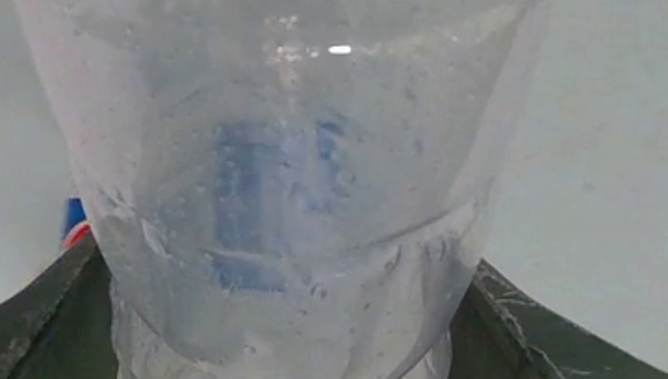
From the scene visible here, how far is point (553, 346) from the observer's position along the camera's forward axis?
0.306ft

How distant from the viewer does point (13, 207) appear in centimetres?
56.6

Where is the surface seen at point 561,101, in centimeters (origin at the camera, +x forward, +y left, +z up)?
(31.0, -8.7, 3.4)

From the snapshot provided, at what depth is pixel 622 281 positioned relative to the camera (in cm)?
28.9

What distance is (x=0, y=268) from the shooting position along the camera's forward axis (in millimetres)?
570

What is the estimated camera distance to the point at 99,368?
0.121 meters

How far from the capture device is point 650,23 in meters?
0.291

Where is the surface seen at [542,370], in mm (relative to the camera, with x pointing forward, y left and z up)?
(86, -22, -19)

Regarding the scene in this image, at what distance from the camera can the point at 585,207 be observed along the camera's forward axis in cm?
29.9

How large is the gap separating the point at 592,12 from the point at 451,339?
0.219m

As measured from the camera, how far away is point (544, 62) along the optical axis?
0.315 meters

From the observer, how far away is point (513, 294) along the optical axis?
112mm

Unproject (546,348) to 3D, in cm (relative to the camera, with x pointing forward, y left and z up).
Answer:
(9.3, -2.4, -1.8)
